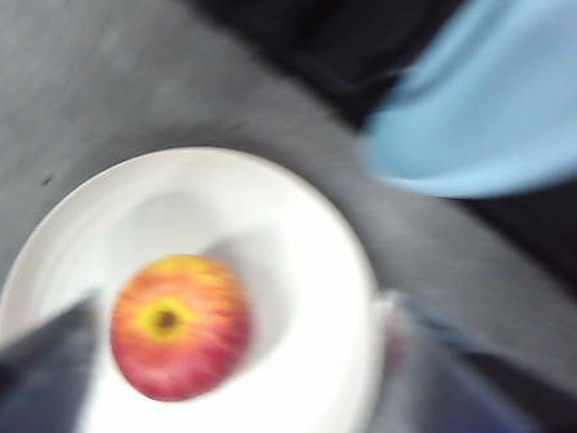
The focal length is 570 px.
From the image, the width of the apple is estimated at 65 mm.
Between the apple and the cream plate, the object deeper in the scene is the cream plate.
